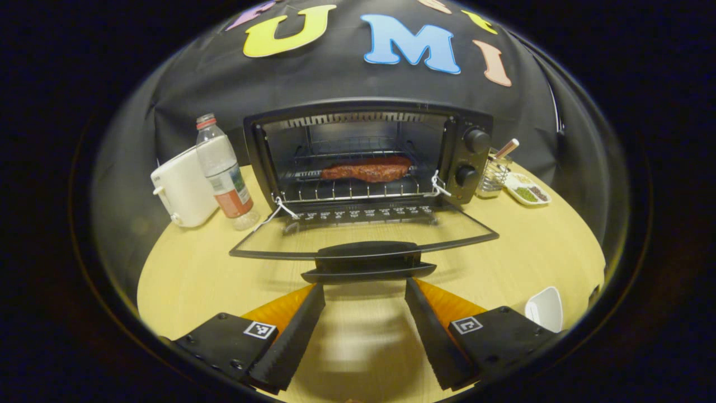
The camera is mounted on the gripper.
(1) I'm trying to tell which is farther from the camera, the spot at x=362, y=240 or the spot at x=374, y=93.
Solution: I'd go with the spot at x=374, y=93.
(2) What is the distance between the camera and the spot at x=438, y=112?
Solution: Somewhere near 185 millimetres.
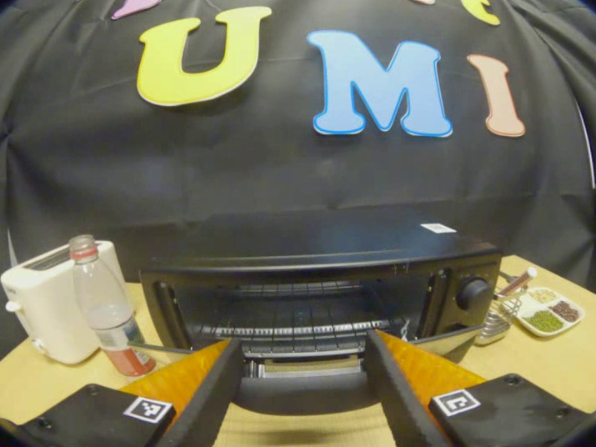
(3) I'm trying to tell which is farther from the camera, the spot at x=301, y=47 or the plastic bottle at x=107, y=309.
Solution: I'd go with the spot at x=301, y=47.
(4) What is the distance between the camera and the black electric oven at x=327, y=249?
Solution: Somewhere near 251 millimetres.
